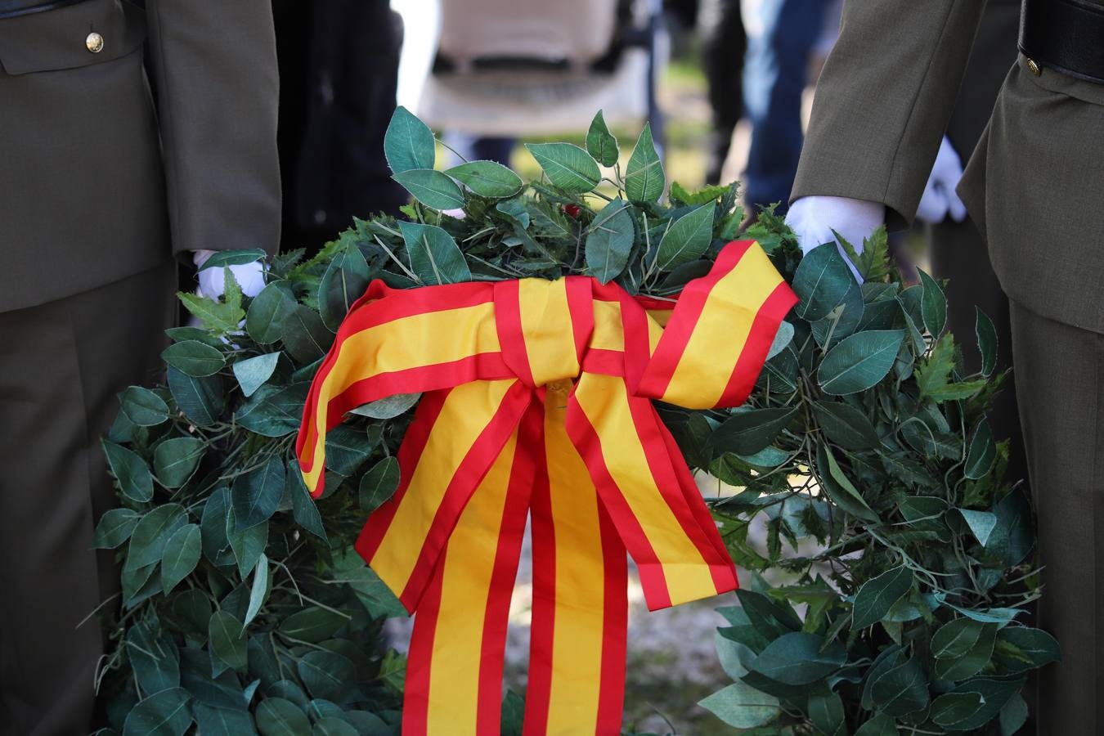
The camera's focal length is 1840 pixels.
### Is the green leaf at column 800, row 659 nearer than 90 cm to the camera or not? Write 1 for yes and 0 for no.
0

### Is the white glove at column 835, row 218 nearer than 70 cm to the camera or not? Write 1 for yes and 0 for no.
0

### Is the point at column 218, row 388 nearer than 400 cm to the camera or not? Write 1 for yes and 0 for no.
1

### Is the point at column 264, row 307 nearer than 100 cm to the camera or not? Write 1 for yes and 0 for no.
0

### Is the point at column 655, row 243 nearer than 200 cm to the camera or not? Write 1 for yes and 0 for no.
1

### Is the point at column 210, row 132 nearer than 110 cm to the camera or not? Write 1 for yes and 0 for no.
0

